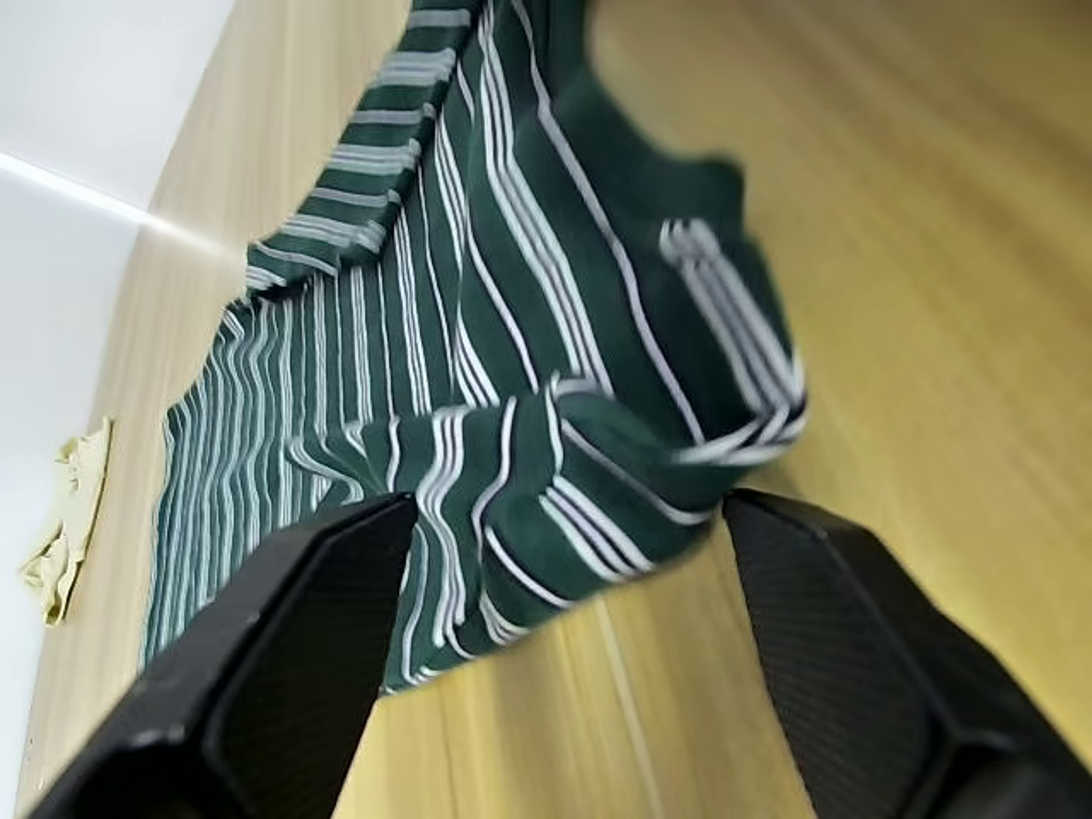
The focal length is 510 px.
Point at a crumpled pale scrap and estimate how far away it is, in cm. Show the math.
Position in the image: (60, 521)
Opposite edges: (41, 602), (96, 431)
Span in pixels = √((96 − 41)² + (602 − 431)²) = 180 px
True span ≈ 19.9 cm
Distance = focal length × true span ÷ span in pixels = 510 × 19.9 ÷ 180 = 56.4 cm
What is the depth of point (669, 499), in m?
0.102
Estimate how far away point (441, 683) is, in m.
0.156
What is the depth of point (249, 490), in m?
0.271
